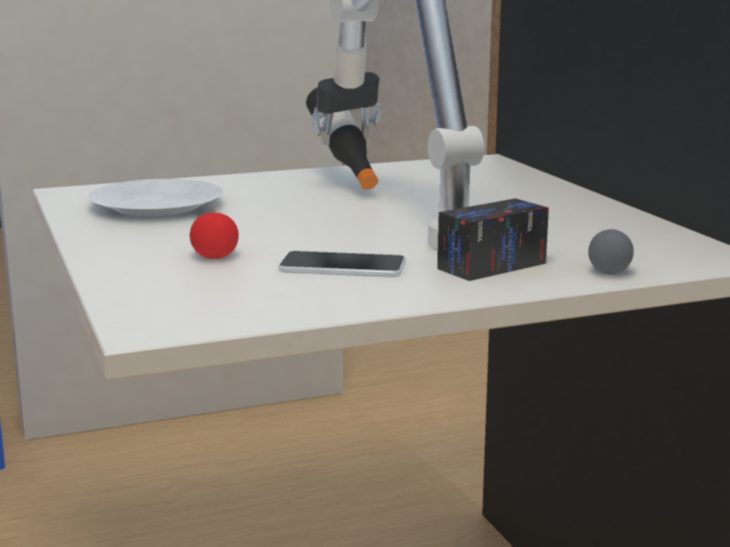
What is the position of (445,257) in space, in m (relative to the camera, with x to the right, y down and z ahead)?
(0.103, -0.020, 1.423)

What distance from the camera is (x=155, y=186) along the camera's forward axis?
6.017 ft

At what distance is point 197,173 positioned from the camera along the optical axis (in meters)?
2.73

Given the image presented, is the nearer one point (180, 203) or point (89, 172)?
point (180, 203)

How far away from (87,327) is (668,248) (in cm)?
78.1

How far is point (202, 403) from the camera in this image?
2.90m

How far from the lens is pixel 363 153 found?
72.02 inches

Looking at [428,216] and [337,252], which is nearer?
[337,252]

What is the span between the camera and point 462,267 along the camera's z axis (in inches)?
55.04

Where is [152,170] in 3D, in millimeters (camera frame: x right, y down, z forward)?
(-508, -246, 2685)

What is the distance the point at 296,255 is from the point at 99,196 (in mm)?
443

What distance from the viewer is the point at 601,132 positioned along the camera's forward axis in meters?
1.83

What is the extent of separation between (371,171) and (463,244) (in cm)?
44.3

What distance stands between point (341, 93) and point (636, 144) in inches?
18.41

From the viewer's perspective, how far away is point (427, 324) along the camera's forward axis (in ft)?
4.21

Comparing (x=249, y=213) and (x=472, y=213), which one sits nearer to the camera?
(x=472, y=213)

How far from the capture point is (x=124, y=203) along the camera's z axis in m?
1.77
